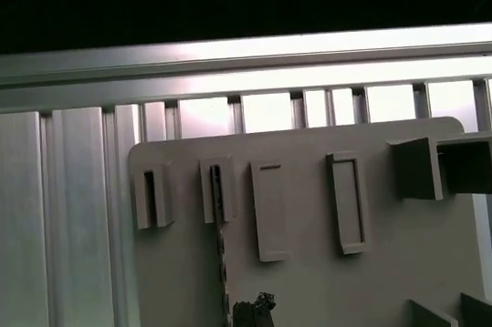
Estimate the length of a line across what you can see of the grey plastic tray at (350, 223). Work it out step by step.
True size: about 20.6 cm
Opposite edges: (138, 273), (477, 247)
Apparent size = sqrt((477 - 138)^2 + (273 - 247)^2) = 340 px
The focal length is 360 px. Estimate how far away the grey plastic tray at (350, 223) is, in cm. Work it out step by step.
Distance = focal length * true size / apparent size = 360 * 20.6 / 340 = 21.8 cm
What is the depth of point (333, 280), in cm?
21.6
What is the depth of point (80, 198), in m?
0.220
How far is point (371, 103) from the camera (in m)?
0.228
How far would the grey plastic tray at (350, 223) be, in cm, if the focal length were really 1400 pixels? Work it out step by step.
Distance = focal length * true size / apparent size = 1400 * 20.6 / 340 = 84.8 cm
